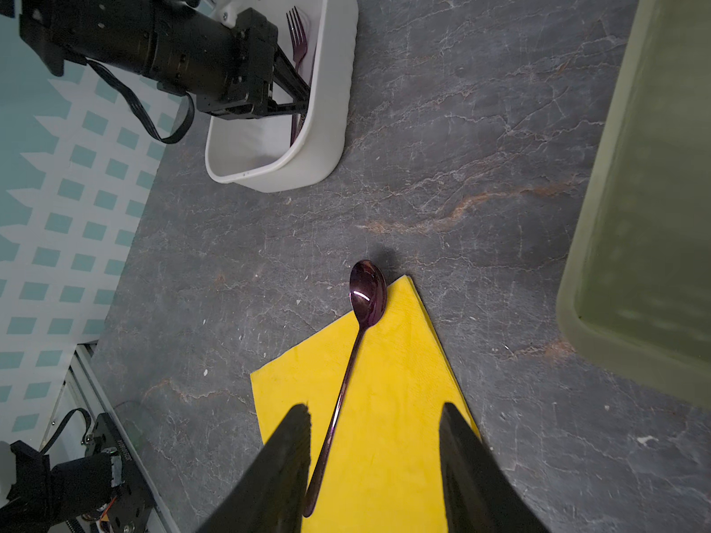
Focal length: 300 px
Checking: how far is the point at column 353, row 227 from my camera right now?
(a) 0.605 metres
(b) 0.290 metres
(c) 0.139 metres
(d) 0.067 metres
b
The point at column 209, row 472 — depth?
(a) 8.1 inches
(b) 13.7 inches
b
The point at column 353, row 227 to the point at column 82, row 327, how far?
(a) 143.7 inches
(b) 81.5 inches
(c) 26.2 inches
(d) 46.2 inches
c
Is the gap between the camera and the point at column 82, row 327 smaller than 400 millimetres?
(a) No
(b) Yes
a
